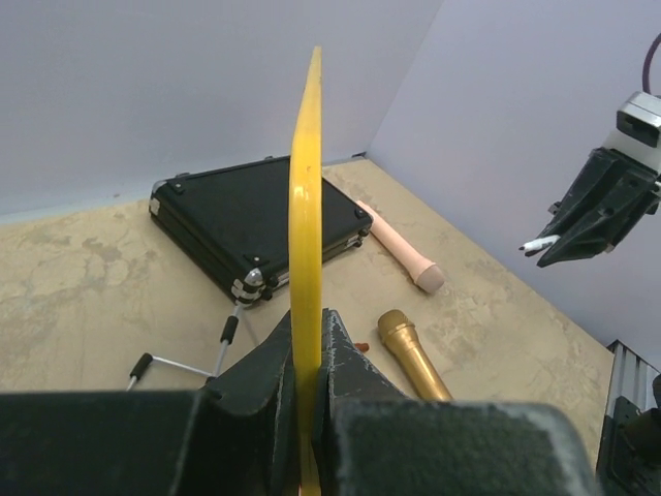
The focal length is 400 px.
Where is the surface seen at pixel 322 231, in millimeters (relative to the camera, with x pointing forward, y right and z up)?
(602, -21, 29)

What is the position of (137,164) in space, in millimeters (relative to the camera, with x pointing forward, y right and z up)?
(573, -286, 124)

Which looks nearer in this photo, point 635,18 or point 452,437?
point 452,437

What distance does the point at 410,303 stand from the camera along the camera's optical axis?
664mm

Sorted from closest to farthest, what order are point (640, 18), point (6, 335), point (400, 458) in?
point (400, 458), point (6, 335), point (640, 18)

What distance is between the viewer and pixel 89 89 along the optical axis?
45.7 cm

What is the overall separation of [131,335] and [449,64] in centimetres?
84.6

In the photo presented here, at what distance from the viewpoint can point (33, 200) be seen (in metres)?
0.49

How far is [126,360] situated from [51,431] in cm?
41.7

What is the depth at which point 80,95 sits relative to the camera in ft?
1.49

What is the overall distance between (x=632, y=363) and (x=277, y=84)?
87.6 cm

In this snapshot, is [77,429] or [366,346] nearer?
[77,429]

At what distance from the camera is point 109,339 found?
1.339 feet

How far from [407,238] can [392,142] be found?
0.34 metres

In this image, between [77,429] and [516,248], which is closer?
[77,429]

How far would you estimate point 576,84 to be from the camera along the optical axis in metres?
0.77

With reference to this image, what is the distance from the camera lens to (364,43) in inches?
30.38

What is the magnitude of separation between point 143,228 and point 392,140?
2.277ft

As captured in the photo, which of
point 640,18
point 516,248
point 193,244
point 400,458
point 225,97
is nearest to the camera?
point 400,458

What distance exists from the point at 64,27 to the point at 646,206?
0.61 meters

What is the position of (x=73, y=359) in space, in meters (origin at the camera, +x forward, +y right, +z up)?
(0.380, -0.251, -0.103)

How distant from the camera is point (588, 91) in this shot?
2.511ft

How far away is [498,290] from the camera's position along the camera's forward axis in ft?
2.67
